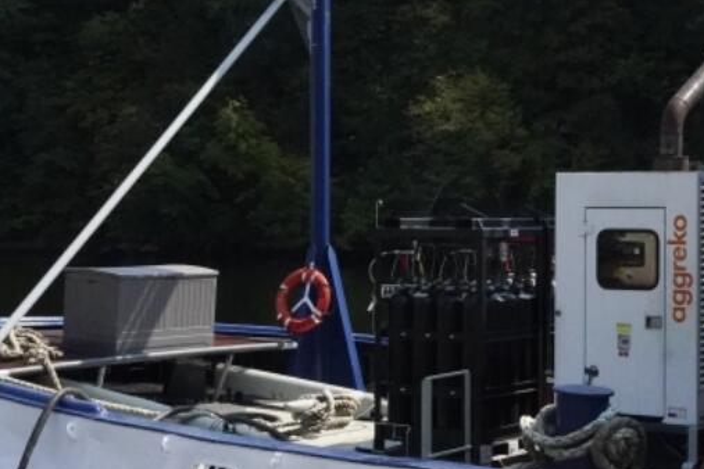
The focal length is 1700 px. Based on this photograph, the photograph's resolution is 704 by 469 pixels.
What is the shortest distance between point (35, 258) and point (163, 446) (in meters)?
48.6

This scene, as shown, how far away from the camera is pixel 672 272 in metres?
8.47

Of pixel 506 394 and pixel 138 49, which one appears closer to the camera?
pixel 506 394

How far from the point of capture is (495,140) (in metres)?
43.3

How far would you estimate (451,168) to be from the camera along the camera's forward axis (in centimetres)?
4356

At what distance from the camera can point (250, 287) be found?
42.5 m

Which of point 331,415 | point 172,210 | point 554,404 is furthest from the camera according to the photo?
point 172,210

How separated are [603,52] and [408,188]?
253 inches

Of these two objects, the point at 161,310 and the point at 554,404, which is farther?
the point at 161,310

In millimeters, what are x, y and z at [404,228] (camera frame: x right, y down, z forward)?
(310, -38, 9986)

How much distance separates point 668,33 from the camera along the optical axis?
41878 millimetres

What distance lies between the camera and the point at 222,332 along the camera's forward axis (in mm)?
14924

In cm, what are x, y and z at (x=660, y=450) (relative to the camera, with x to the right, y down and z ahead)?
(158, 110, 873)

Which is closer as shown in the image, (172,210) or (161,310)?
(161,310)

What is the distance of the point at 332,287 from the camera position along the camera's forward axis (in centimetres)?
1333

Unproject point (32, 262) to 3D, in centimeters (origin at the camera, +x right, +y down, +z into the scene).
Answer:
(-1046, 92, 5560)

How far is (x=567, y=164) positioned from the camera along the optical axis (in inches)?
1690

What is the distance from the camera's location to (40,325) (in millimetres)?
15924

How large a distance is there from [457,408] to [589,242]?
162 centimetres

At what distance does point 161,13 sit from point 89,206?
23.1 feet

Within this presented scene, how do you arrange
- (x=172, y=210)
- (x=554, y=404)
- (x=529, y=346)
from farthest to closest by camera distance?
1. (x=172, y=210)
2. (x=529, y=346)
3. (x=554, y=404)

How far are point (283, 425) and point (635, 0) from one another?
1320 inches

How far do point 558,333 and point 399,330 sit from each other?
1324 mm
